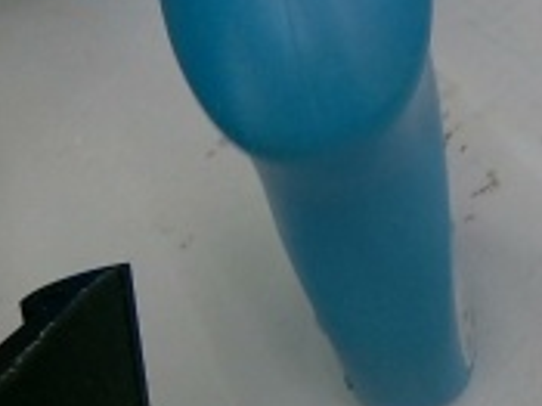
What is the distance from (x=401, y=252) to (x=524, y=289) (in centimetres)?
11.1

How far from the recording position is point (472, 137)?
293 mm

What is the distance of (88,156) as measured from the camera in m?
0.362

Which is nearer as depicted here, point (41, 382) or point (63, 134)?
point (41, 382)

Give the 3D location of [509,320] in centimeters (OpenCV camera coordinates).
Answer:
(8.8, 4.3, 23.5)

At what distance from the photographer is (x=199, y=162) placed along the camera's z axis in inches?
13.18

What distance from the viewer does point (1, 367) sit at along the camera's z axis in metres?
0.073

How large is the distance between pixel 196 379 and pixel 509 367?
11.8 centimetres

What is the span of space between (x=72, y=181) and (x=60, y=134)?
0.038 metres

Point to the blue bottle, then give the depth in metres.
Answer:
(351, 141), 0.120 metres

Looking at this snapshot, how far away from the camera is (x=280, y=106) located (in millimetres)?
116

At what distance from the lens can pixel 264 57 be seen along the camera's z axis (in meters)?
0.113

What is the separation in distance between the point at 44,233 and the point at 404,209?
23.4 centimetres

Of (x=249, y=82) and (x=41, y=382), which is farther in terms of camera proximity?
(x=249, y=82)

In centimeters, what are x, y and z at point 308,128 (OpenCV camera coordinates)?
(0.7, -1.3, 11.7)

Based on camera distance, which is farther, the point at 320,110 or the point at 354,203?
the point at 354,203

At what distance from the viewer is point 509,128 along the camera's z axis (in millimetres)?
290

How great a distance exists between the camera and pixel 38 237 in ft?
1.102
